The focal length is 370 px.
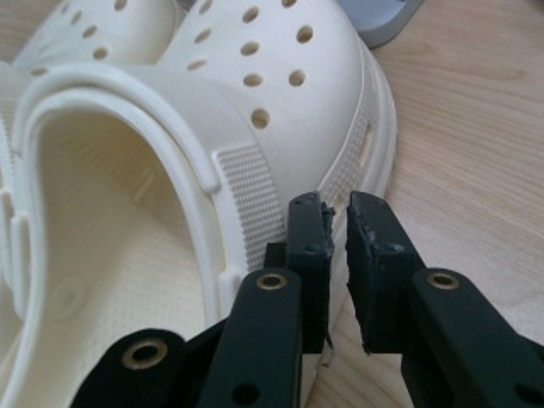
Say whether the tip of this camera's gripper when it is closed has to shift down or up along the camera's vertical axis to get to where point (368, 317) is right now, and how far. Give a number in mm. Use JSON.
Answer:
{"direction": "down", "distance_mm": 18}

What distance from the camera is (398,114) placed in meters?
0.18

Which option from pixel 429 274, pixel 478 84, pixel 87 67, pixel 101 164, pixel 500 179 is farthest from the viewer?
pixel 478 84

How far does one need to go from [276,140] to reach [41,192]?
0.241 feet

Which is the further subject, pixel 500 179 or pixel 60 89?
pixel 500 179

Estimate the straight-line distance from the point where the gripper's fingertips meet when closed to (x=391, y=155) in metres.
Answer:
0.07

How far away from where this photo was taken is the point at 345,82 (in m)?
0.13

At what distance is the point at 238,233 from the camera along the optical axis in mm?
89

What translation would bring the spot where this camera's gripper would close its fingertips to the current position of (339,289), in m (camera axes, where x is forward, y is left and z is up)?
(0.027, -0.006, -0.026)

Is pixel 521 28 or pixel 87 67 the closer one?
pixel 87 67

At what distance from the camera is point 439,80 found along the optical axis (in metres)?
0.18

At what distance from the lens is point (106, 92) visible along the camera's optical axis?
0.09 metres

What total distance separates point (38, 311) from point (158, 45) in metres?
0.14

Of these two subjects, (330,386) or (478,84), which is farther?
(478,84)

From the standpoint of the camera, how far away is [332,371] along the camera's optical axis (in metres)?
0.14

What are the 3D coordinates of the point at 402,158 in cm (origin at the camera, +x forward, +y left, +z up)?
(17.2, -6.2, 2.2)

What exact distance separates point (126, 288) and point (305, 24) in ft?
0.41

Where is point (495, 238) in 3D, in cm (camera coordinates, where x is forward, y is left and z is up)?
(14.2, -9.1, -1.4)

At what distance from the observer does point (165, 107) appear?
0.09 metres

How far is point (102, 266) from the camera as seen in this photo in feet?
0.47

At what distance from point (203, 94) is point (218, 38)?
0.251 feet

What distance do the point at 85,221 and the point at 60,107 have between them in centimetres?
4.5

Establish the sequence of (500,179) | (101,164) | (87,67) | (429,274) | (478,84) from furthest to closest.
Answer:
(478,84) > (500,179) > (101,164) > (87,67) > (429,274)

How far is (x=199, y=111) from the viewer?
9.3 centimetres

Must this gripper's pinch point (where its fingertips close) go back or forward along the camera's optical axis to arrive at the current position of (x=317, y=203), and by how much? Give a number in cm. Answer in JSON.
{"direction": "back", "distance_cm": 2.0}

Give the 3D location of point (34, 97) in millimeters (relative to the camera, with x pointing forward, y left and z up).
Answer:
(104, 63, 28)
